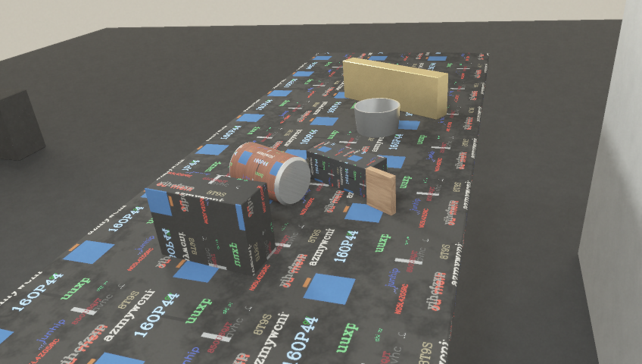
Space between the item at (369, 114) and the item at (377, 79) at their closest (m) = 0.064
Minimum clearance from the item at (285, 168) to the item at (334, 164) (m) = 0.035
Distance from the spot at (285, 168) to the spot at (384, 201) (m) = 0.148
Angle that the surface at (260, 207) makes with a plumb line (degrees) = 0
